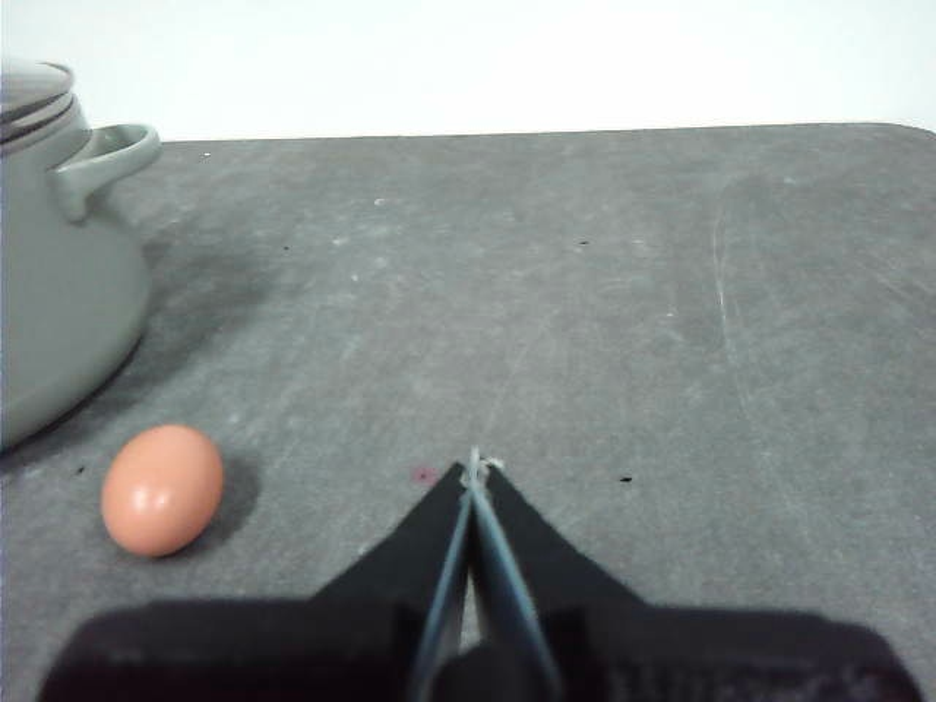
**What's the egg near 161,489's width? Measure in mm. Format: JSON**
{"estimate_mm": 43}

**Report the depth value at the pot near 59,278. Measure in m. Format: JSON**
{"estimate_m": 0.298}

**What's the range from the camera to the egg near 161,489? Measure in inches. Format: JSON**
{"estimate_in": 9.7}

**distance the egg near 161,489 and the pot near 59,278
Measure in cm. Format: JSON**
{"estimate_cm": 12.1}

